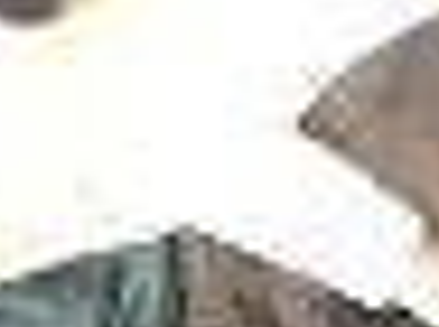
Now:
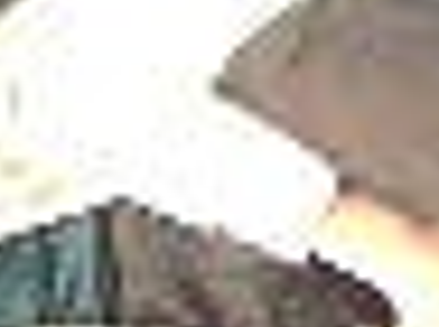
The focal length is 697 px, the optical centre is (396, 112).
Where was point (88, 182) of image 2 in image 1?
[164, 212]
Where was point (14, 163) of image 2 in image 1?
[89, 188]
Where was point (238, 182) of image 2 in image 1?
[319, 225]
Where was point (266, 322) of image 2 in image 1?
out of view
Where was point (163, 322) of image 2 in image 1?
out of view
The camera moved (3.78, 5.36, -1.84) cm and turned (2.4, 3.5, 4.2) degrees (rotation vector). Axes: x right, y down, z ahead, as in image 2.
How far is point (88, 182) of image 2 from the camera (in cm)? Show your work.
In image 1: (164, 212)
Lens distortion: too large to triangulate
Depth by eye ≈ 50.4 cm
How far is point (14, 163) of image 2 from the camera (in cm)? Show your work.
In image 1: (89, 188)
Lens distortion: too large to triangulate
Depth by eye ≈ 48.1 cm
